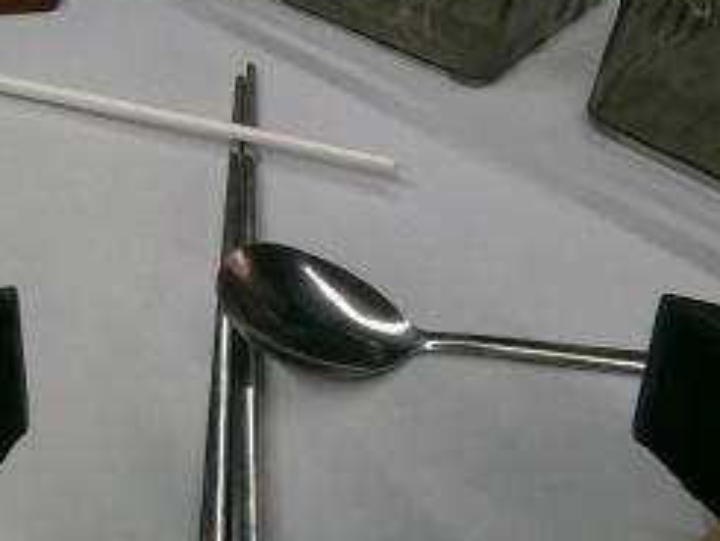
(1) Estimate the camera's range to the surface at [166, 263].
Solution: 7.2 in
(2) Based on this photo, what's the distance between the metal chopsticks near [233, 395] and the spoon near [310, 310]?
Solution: 1.1 in
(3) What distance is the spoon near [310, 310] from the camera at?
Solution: 6.1 in
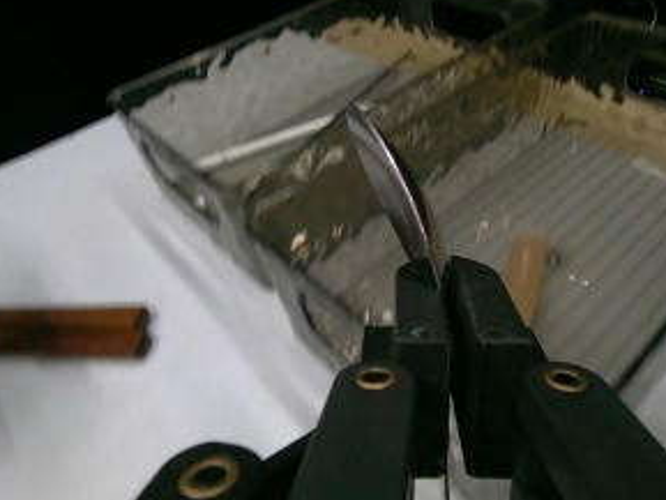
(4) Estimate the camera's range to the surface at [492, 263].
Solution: 10.7 in
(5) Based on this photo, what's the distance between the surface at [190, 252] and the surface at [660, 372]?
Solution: 10.7 in
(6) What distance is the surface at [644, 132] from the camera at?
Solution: 12.1 in
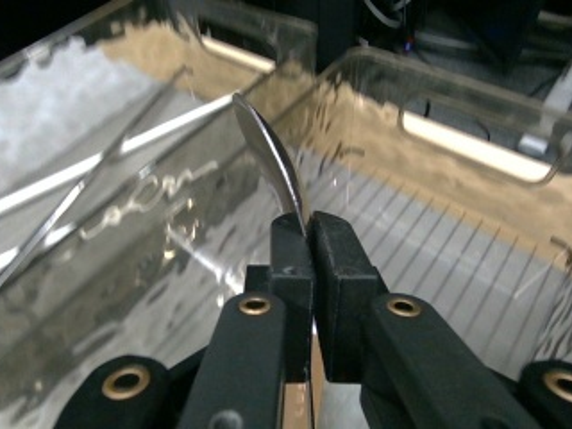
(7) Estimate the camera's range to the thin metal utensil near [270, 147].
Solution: 4.4 in
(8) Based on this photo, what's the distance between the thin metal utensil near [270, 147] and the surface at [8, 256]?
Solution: 8.5 in
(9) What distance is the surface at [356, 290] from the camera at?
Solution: 2.9 in
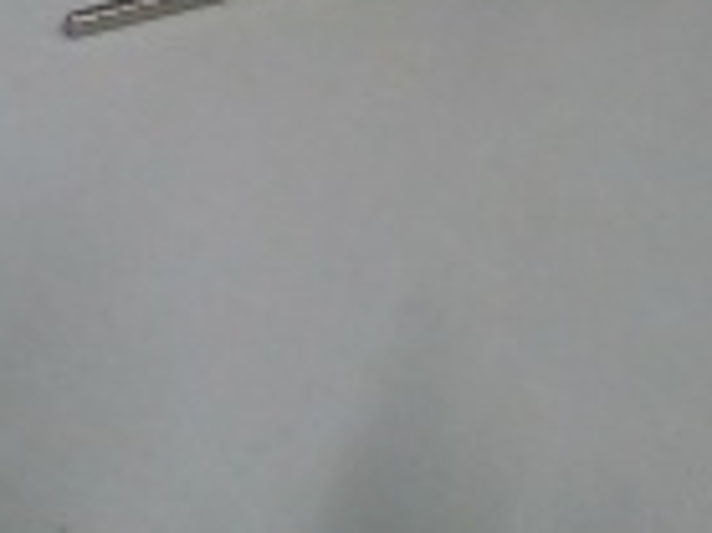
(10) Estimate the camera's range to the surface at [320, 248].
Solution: 6.8 in
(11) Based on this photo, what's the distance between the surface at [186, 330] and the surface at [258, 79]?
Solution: 2.1 in
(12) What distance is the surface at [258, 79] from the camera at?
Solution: 7.5 in
